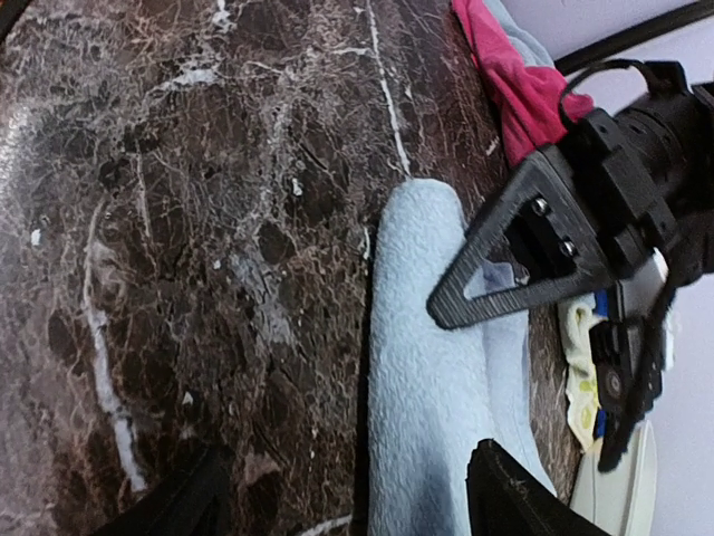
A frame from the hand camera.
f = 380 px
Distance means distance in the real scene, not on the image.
Question: How far is point (182, 46) from point (388, 309)?
Answer: About 0.142 m.

Question: distance point (360, 381) and point (220, 173)
Answer: About 0.104 m.

Question: What's the straight distance from point (248, 88) over to point (215, 57)?
Answer: About 0.021 m.

Question: How far is point (215, 57) from where the picture was taken?
Answer: About 0.145 m.

Question: Next: point (182, 46) or point (557, 354), which is closer to the camera?
Answer: Point (182, 46).

Question: What depth does the camera see point (360, 381) at?
Answer: About 0.162 m.

